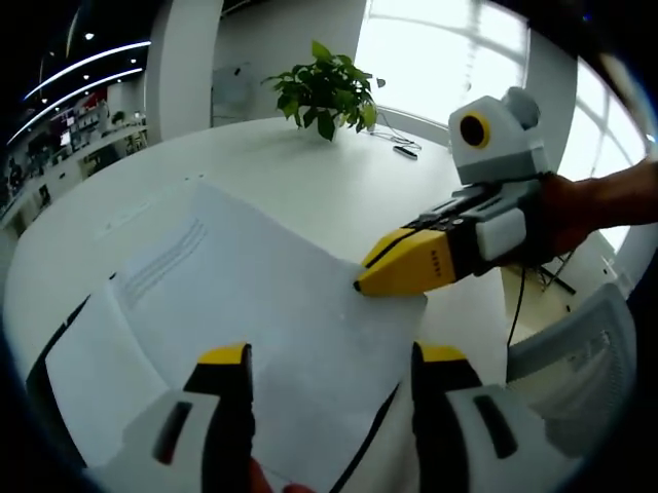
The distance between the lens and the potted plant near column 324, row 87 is 55.4 centimeters.
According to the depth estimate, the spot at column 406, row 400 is 13.6 centimeters from the camera.
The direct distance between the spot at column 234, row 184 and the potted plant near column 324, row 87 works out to 45.8 centimeters.
